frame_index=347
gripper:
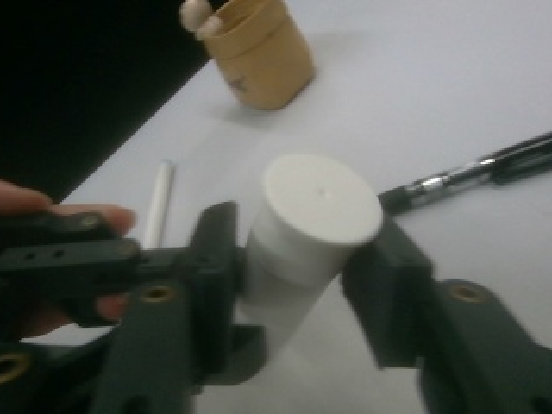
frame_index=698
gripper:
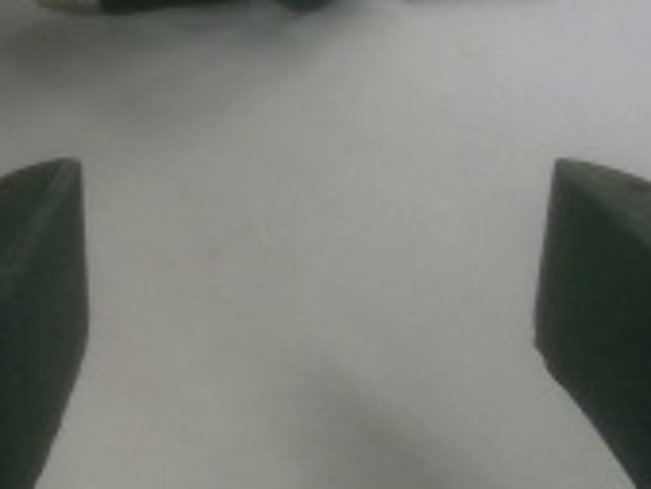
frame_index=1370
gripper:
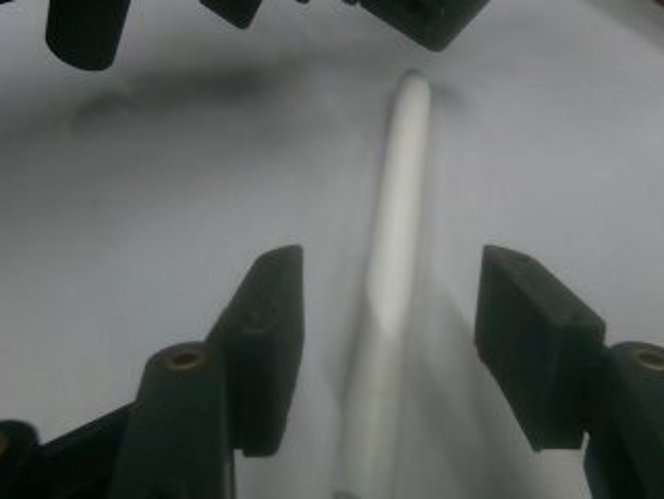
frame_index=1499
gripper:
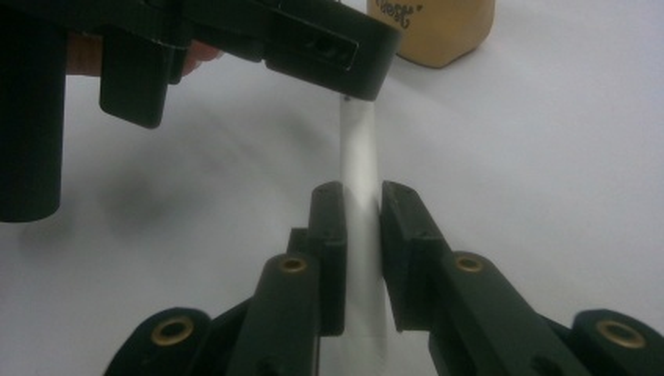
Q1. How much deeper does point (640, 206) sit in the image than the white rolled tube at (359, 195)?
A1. 59 mm

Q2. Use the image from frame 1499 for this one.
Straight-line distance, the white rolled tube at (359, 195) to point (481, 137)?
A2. 122 mm

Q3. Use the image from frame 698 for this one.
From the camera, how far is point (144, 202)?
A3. 173 mm

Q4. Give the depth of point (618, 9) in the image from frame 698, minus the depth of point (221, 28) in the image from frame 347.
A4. -111 mm

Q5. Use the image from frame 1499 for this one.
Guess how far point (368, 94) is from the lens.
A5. 108 mm

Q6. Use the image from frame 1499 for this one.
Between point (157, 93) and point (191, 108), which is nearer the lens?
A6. Point (157, 93)

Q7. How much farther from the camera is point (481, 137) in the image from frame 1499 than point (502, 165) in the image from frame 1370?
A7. 38 mm

